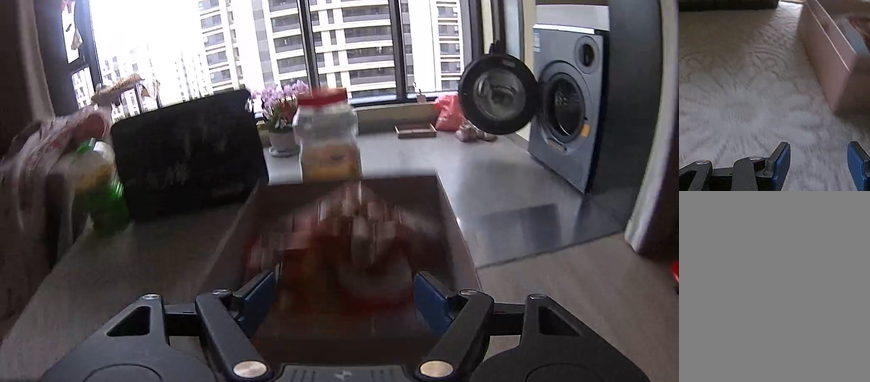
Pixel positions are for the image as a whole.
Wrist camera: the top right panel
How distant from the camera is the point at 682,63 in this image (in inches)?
10.75

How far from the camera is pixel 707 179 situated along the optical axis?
0.087m

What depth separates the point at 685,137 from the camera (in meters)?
0.193

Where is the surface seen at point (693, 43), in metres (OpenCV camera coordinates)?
(-0.110, -0.067, 0.307)

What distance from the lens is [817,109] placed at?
24.1cm

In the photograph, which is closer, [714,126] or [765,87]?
[714,126]

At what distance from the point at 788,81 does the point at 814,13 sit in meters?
0.107

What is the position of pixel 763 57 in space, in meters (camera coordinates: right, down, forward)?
(-0.015, -0.048, 0.306)

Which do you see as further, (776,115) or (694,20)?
(694,20)

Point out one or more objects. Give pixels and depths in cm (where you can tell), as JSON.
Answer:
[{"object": "pink cardboard box", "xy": [834, 55], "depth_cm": 24.3}, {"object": "white lace tablecloth", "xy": [693, 101]}]

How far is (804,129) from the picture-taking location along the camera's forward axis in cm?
21.8

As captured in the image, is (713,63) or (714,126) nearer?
(714,126)

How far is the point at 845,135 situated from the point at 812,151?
0.130ft

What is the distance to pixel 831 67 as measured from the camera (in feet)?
0.810

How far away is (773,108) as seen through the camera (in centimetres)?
23.5

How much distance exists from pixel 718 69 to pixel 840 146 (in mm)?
157

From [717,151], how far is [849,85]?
0.130 metres

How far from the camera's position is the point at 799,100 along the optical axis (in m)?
0.250
